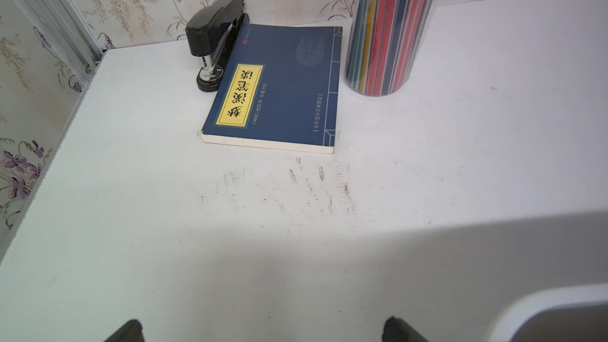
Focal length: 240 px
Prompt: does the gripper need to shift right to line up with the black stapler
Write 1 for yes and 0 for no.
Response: 0

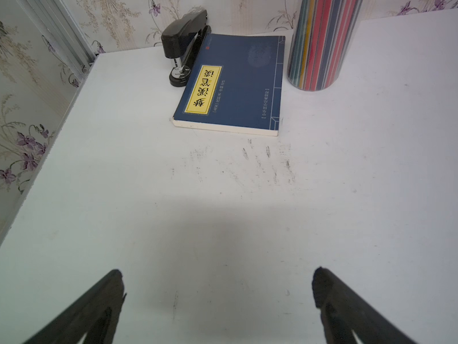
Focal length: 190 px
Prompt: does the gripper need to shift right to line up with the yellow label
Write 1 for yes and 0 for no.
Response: 0

